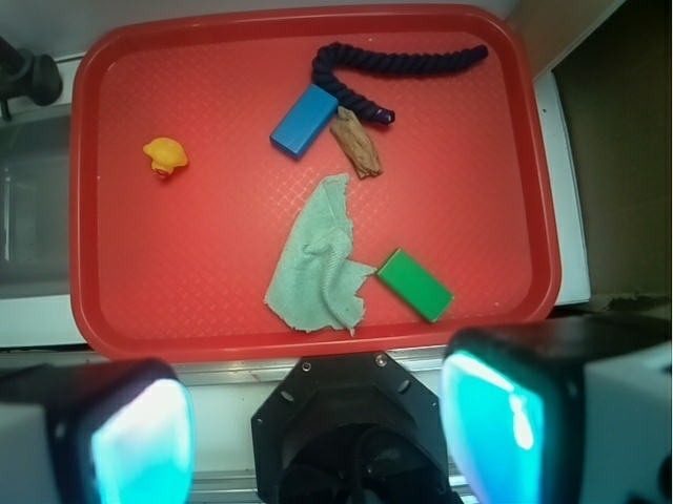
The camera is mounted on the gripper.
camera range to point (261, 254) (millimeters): 306
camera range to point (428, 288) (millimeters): 295
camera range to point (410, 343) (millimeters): 287
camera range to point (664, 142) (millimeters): 224
